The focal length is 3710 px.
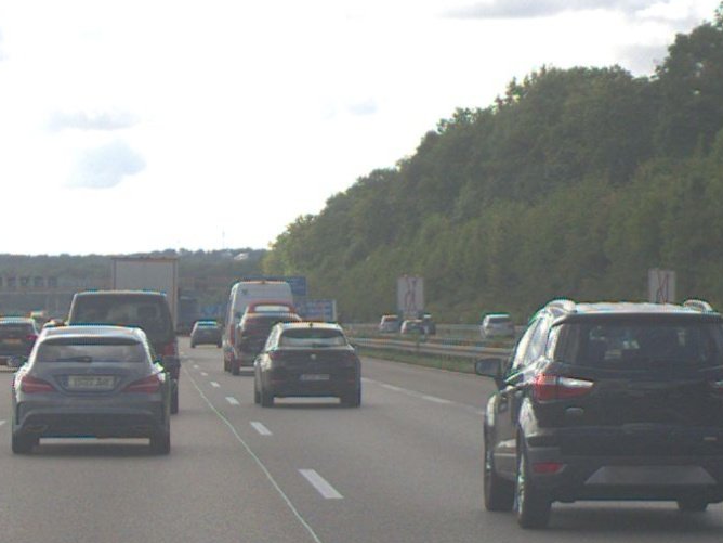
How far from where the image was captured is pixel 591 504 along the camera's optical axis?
25395 mm

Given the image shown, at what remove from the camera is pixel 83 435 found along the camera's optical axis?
3961 centimetres

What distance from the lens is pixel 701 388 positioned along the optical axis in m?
25.1

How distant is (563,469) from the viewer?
26747mm

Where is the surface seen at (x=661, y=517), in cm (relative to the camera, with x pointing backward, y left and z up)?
(-2764, -223, -182)

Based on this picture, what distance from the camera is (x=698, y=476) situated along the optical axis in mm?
25097

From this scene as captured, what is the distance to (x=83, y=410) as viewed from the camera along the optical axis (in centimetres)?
3916

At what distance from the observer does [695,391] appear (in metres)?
25.0

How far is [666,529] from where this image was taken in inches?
1024

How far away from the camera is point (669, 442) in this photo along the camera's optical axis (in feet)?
82.3
